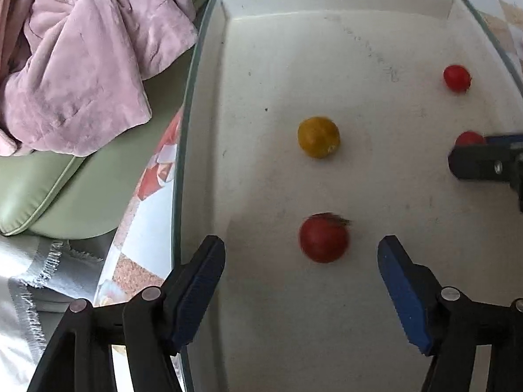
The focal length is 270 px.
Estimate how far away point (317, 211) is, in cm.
13.7
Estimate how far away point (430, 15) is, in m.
0.20
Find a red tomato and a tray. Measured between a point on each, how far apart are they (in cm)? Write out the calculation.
Red tomato: at (323, 236), depth ~ 11.1 cm
Tray: at (299, 349), depth ~ 11.2 cm
Difference across the image ~ 6.1 cm
Depth difference = 11.2 - 11.1 = 0.1 cm
Straight-line distance = sqrt(difference across the image**2 + depth difference**2) = sqrt(6.1**2 + 0.1**2) = 6.1 cm
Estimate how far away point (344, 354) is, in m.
0.11
